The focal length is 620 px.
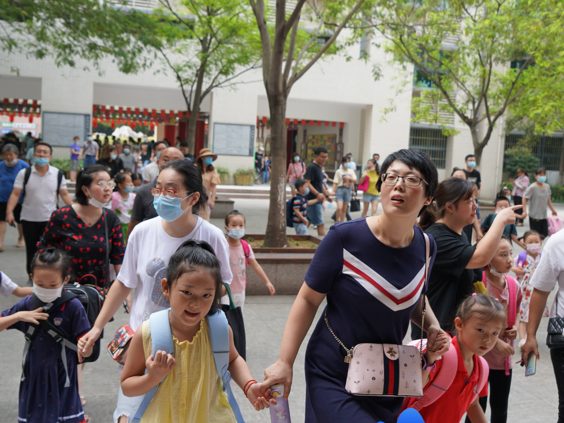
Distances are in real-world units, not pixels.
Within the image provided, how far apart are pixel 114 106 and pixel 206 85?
13.0ft

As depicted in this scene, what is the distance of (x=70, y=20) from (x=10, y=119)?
24.1 m

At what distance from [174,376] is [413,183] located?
1311 mm

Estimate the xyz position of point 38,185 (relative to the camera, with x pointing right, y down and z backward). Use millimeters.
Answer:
(-3008, -326, -7729)

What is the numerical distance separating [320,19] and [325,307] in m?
11.8

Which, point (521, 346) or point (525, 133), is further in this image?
point (525, 133)

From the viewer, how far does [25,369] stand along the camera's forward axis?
3496 millimetres

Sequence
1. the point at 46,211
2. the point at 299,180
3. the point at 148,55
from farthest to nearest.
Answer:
1. the point at 148,55
2. the point at 299,180
3. the point at 46,211

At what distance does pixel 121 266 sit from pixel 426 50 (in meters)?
15.8

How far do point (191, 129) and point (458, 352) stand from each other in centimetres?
1440

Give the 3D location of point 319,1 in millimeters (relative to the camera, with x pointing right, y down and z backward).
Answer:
(894, -4963, -14582)

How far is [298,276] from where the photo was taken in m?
8.55

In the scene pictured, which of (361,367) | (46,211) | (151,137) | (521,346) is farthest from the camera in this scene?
(151,137)

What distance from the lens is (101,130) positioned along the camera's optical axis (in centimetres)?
4260

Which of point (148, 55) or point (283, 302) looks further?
point (148, 55)

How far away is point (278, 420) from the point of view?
2.70m

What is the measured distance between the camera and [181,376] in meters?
2.65

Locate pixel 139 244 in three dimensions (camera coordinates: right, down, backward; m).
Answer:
(-0.80, 0.19, -3.49)

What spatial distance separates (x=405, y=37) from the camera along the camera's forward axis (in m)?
18.0

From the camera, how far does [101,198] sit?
14.8 ft

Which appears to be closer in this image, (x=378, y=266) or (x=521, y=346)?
(x=378, y=266)

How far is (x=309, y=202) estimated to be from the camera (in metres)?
12.9

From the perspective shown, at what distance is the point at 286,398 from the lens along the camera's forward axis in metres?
2.62
